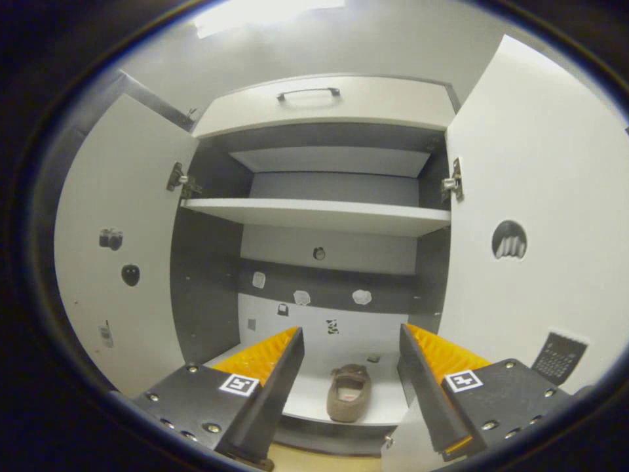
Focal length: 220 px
**Question:** In this picture, how far from the camera is the handle (centimeters)? Not visible? Then just say "can't see it".
**Answer:** It's about 30.6 centimeters away.

**Question:** Depth-wise, the spot at pixel (269, 371) or the spot at pixel (284, 237): which comes first?
**Answer:** That's the spot at pixel (269, 371).

